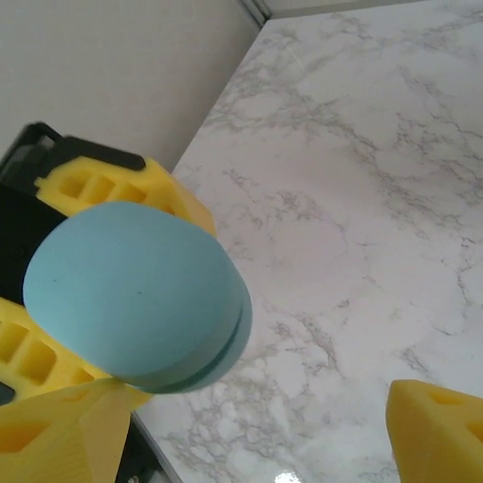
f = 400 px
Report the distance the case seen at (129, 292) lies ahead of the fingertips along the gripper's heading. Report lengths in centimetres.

0.8 cm

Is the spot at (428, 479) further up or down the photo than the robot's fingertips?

down

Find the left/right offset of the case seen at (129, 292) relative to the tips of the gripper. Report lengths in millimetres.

left: 29 mm

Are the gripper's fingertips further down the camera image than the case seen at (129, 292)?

yes

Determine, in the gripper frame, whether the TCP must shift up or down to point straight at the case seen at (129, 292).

up

